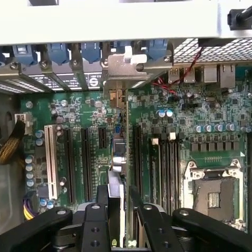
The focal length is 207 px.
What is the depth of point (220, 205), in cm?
25.6
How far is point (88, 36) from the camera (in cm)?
9.4
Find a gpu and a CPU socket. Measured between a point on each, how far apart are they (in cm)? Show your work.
Gpu: pixel (119, 157), depth ≈ 14.5 cm
CPU socket: pixel (212, 194), depth ≈ 25.6 cm
Offset across the image ≈ 14.0 cm
Depth offset = 25.6 - 14.5 = 11.1 cm
Straight-line distance = √(offset across the image² + depth offset²) = √(14.0² + 11.1²) = 17.9 cm
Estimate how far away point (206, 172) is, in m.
0.253
